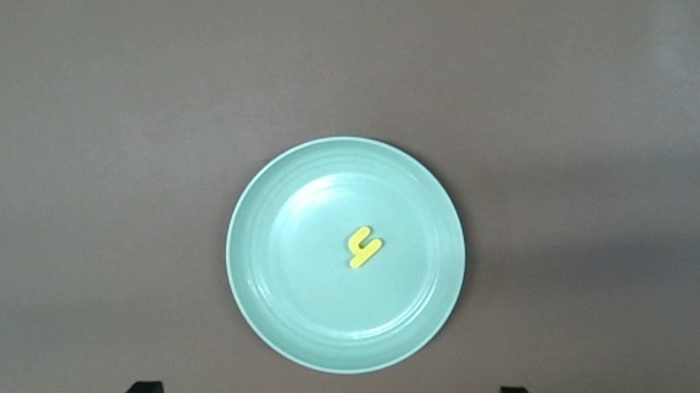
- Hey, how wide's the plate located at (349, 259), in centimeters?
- 19.9 cm
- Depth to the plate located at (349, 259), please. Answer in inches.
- 19.2 in
